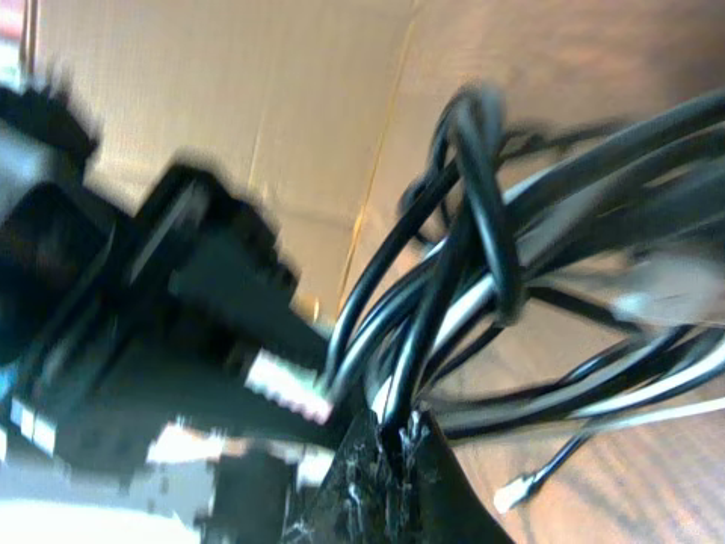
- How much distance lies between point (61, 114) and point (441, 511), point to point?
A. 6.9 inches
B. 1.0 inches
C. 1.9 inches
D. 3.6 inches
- A. 6.9 inches
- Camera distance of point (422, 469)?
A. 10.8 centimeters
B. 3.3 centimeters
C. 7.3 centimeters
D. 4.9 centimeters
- C. 7.3 centimeters
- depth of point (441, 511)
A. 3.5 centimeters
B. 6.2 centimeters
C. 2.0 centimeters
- B. 6.2 centimeters
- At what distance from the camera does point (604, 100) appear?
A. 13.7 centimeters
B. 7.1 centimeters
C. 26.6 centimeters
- C. 26.6 centimeters
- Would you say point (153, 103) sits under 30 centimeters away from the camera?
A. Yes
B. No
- B. No
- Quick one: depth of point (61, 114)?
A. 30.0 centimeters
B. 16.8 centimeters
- B. 16.8 centimeters
